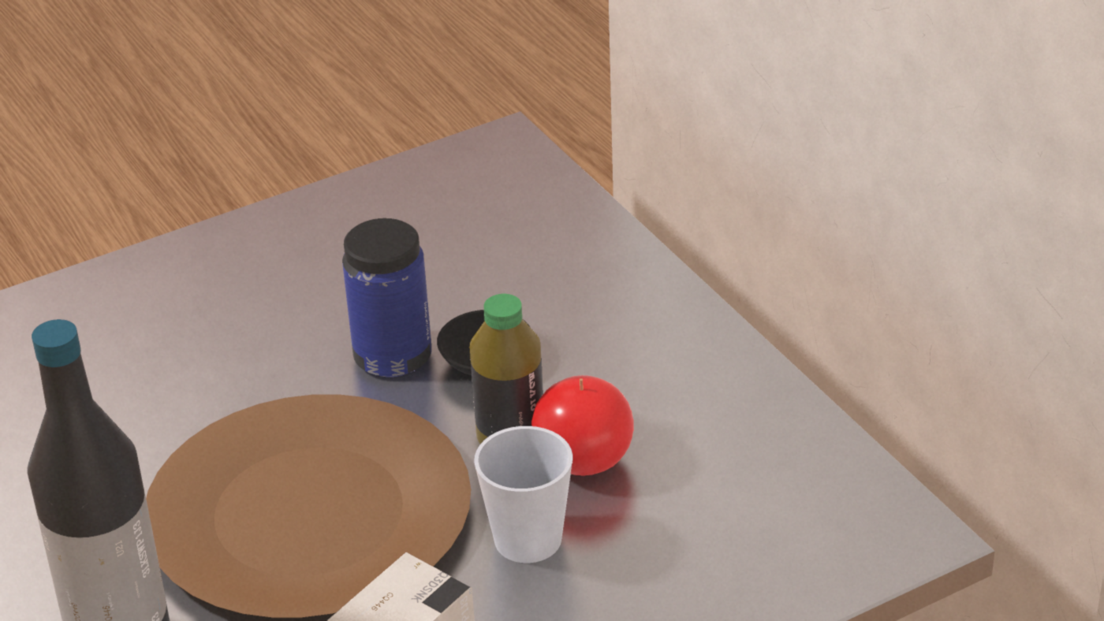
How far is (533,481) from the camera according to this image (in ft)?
5.841

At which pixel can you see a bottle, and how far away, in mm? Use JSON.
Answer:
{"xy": [90, 496], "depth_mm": 1561}

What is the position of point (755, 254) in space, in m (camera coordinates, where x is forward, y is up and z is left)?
(2.175, 0.053, -0.193)

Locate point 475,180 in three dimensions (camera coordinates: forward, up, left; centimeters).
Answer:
(217.3, 12.3, 7.3)

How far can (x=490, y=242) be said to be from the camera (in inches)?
82.44

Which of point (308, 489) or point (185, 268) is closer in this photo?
point (308, 489)

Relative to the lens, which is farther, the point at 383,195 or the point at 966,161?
the point at 383,195

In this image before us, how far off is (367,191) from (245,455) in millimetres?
391

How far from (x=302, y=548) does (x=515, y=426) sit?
0.655 feet

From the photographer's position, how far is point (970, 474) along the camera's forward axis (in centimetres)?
196.5

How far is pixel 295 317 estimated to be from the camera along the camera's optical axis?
201.6cm

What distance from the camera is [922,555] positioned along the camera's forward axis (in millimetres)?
1752

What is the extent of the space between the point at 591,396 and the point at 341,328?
11.77 inches

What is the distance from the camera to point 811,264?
6.838 ft

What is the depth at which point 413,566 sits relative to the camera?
1.662m

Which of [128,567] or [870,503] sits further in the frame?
[870,503]

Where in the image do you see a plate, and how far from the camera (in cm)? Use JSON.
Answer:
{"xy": [305, 503], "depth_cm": 181.8}

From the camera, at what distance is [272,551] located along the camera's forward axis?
1.776 m

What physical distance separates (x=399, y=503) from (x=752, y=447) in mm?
291
